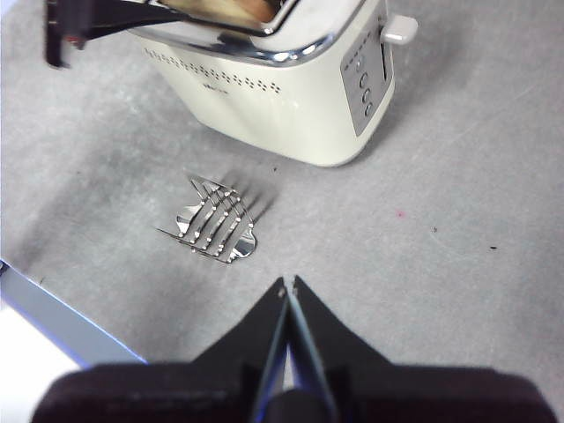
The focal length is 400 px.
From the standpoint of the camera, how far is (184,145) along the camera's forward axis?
0.537 metres

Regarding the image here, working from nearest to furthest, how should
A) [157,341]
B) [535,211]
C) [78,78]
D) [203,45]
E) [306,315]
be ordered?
[306,315]
[203,45]
[535,211]
[157,341]
[78,78]

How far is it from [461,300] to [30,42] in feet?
2.813

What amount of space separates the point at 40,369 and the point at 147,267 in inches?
6.84

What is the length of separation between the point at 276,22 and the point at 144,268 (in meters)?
0.313

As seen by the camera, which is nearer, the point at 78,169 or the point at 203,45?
the point at 203,45

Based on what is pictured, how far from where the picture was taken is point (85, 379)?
0.055 m

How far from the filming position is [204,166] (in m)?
0.512

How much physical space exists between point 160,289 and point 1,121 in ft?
1.550

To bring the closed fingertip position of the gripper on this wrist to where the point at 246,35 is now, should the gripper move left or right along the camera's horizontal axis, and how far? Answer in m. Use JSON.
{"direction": "left", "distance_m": 0.035}

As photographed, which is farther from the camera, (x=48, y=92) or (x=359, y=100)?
(x=48, y=92)

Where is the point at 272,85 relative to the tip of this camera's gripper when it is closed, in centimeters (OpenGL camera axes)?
(-1.5, 13.4, -21.0)

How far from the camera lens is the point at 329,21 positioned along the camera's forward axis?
300 mm

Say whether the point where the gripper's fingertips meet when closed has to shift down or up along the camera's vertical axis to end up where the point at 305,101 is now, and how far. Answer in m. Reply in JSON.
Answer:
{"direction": "up", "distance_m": 0.123}

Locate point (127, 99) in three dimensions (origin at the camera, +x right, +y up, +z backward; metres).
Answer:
(-0.246, 0.169, -0.608)

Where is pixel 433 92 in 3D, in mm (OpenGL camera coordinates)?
(166, 136, -460)

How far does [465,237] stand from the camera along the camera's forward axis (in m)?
0.383

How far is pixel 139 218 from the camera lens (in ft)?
1.661

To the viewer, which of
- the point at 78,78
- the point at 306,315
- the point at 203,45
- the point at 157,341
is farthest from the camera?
the point at 78,78

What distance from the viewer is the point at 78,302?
0.479 metres

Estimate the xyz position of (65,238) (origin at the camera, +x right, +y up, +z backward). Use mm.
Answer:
(-294, -37, -526)

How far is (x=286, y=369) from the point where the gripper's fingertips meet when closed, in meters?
0.254

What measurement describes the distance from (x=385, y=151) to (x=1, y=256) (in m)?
0.528

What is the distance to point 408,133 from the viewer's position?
448 millimetres

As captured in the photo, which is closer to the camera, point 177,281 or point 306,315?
point 306,315

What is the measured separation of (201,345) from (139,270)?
125 millimetres

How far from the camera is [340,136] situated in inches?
15.45
